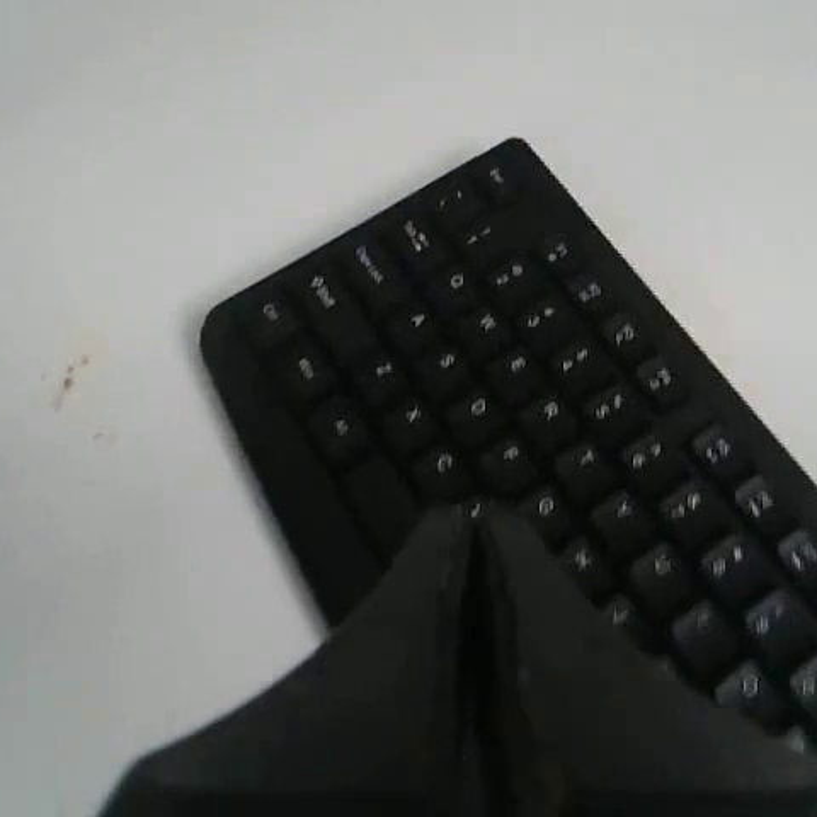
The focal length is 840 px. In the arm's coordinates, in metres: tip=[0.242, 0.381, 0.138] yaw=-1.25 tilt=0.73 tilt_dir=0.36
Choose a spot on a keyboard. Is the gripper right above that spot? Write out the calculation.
Keyboard: at (468, 353)
Going straight down, the gripper lands at: (472, 661)
Gap right in the image ≈ -0.002 m
Gap up in the image ≈ 0.095 m
Image right, in the arm's axes = (cos(yaw), sin(yaw)) = (cos(-1.25), sin(-1.25)) = (0.315, -0.949)
Image up, in the arm's axes = (-sin(yaw), cos(yaw)) = (0.949, 0.315)
Move = gap right * image right + gap up * image up = -0.002 * (0.315, -0.949) + 0.095 * (0.949, 0.315) = (0.090, 0.032) m
New position = tip + move = (0.242, 0.381) + (0.090, 0.032) = (0.332, 0.413) m
Length of the move = sqrt(0.090^2 + 0.032^2) = 0.096 m
Lined up (within 0.02 m)? 0.096 >= 0.02, so no
